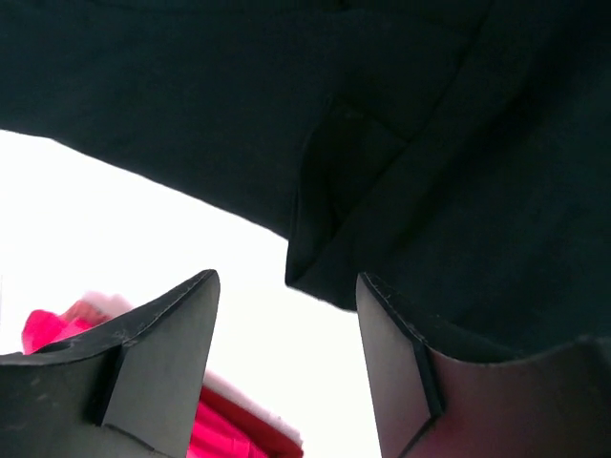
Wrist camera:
The camera sees the surface at (109, 169) at a depth of 27.0 centimetres.
In camera coordinates, the surface at (196, 238) has a depth of 26.7 centimetres.
Looking at the surface at (472, 97) and the surface at (320, 319), the camera sits closer to the surface at (472, 97).
A straight line from the surface at (196, 238) to the surface at (314, 267) would be 9.5 centimetres long.
From the camera, the surface at (314, 267) is more distant than the surface at (496, 42) by 5.4 centimetres.
The estimated distance from the surface at (109, 169) to the surface at (320, 319) is 18.7 centimetres.
The distance between the lens and the surface at (218, 285) is 15.4 centimetres.
